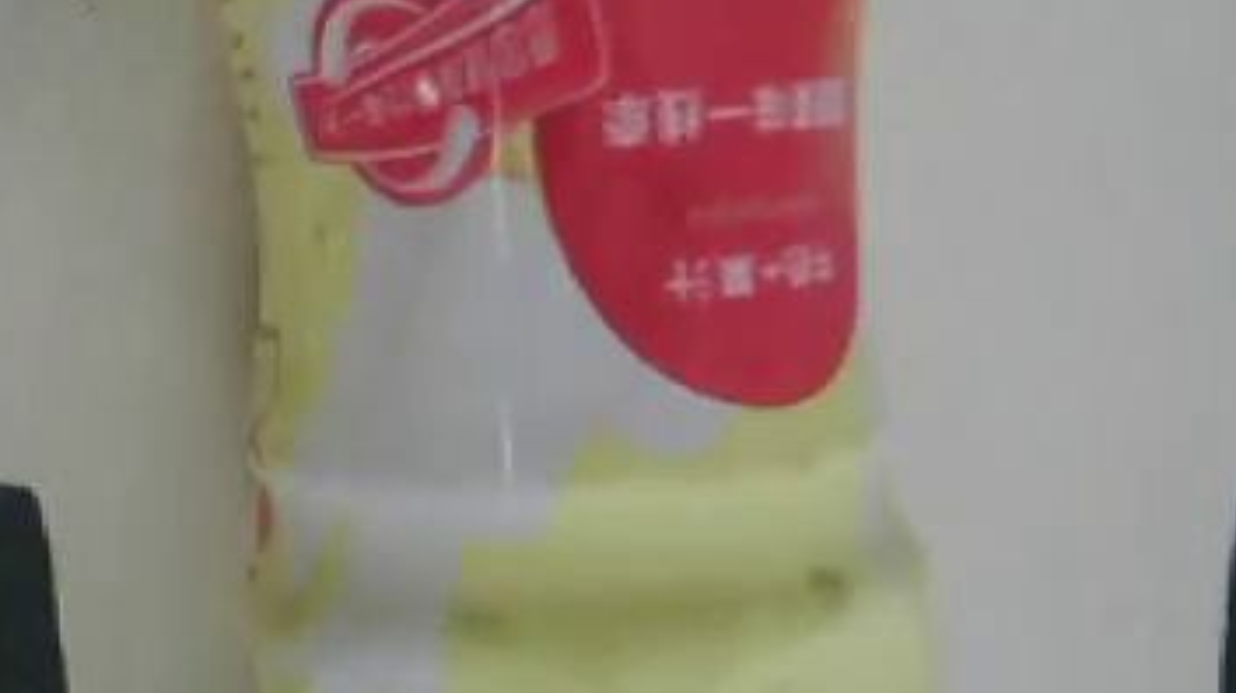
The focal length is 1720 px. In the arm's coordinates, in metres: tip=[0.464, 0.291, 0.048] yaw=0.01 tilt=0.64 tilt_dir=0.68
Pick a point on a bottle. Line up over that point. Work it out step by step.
Bottle: at (575, 400)
Where the gripper would land: (533, 558)
Error right in the picture: about 0.003 m
Error up in the picture: about 0.012 m
Picture right, in the arm's axes = (cos(yaw), sin(yaw)) = (cos(0.01), sin(0.01)) = (1.000, 0.010)
Picture up, in the arm's axes = (-sin(yaw), cos(yaw)) = (-0.010, 1.000)
Move = error right * picture right + error up * picture up = 0.003 * (1.000, 0.010) + 0.012 * (-0.010, 1.000) = (0.003, 0.012) m
New position = tip + move = (0.464, 0.291) + (0.003, 0.012) = (0.467, 0.303) m
Length of the move = sqrt(0.003^2 + 0.012^2) = 0.012 m
Lined up already (within 0.02 m)? 0.012 < 0.02, so yes
